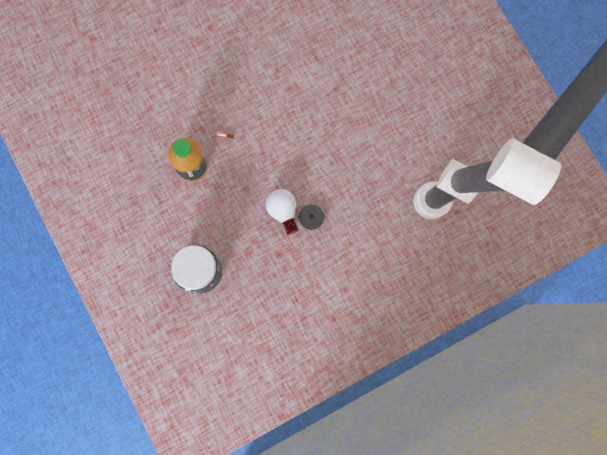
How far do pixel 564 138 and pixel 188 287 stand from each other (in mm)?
624

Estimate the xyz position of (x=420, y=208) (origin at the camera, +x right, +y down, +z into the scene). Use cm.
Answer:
(22.0, -3.7, 114.3)

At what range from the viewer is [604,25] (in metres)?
2.077

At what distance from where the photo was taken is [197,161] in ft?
3.490

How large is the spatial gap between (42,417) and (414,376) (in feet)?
3.724

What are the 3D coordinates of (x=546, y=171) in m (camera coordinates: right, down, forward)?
(0.255, -0.060, 0.646)

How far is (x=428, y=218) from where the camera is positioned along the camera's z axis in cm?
116.2

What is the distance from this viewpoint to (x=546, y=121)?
0.695 metres

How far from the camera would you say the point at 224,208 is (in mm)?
1156

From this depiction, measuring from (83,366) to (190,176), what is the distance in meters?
1.007

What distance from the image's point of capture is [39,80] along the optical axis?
3.848 ft

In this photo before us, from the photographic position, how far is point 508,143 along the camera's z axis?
66.8cm

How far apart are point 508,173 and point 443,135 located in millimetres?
566

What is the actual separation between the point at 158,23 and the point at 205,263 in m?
0.524

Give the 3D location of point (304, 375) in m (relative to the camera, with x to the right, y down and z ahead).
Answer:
(0.002, 0.276, 1.120)

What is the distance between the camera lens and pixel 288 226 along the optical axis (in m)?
1.120

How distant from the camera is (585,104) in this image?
71.3 cm

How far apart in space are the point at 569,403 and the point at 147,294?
2.480 ft
